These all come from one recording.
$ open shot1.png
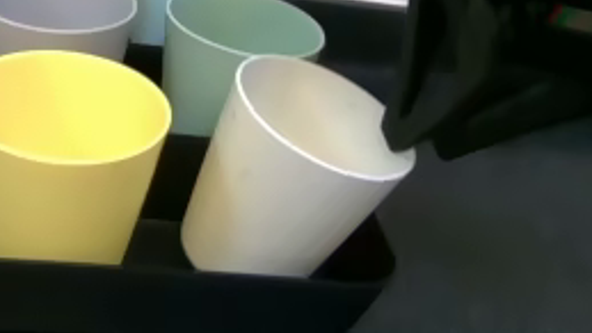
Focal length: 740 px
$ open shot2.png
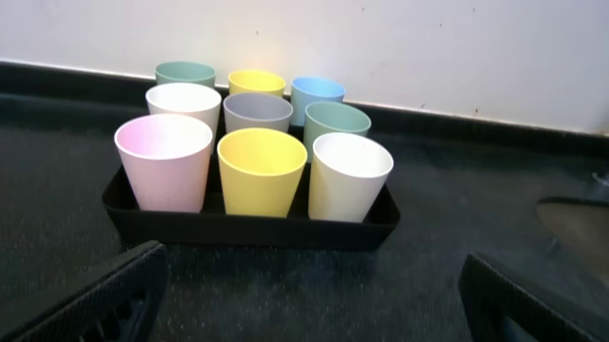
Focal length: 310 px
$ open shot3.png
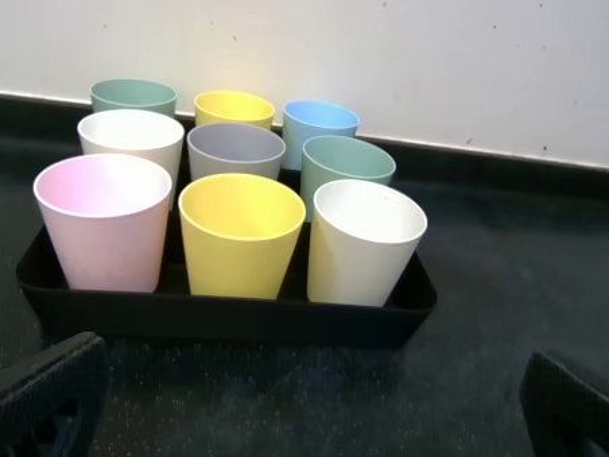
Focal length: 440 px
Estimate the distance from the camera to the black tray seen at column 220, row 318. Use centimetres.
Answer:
26.8 cm
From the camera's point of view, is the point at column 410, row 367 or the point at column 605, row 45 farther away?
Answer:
the point at column 605, row 45
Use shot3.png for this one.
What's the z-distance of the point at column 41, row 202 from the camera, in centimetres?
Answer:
22.8 cm
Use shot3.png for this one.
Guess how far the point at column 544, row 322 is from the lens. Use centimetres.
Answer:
35.4 cm
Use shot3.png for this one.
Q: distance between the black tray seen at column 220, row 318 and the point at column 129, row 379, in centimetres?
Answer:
6.1 cm
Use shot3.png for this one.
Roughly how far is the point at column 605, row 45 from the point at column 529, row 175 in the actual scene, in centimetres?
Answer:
15.5 cm
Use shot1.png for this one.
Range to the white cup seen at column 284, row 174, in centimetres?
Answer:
25.7 cm
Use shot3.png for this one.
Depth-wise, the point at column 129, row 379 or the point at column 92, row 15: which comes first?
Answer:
the point at column 129, row 379
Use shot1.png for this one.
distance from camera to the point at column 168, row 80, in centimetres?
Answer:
34.7 cm
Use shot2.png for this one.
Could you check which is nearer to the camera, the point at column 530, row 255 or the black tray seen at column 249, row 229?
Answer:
the black tray seen at column 249, row 229
